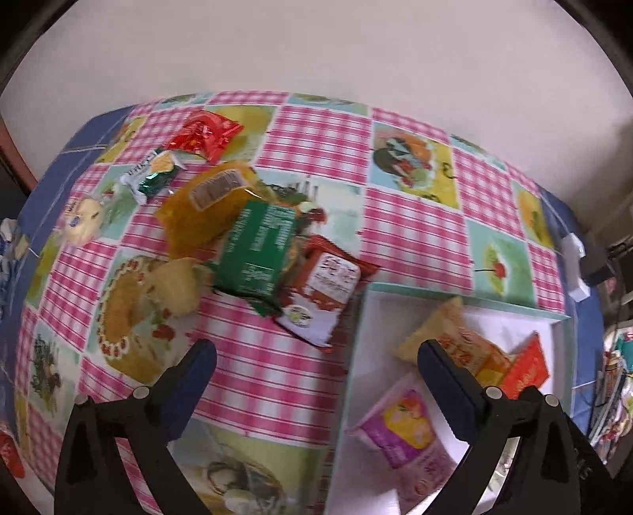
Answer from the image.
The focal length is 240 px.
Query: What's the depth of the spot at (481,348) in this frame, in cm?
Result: about 14.5 centimeters
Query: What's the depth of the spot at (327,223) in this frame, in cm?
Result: about 22.7 centimeters
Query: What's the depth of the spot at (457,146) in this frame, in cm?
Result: about 29.0 centimeters
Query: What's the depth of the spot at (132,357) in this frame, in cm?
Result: about 16.1 centimeters
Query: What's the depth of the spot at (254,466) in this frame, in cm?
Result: about 14.0 centimeters
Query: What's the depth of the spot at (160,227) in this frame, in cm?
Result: about 21.4 centimeters
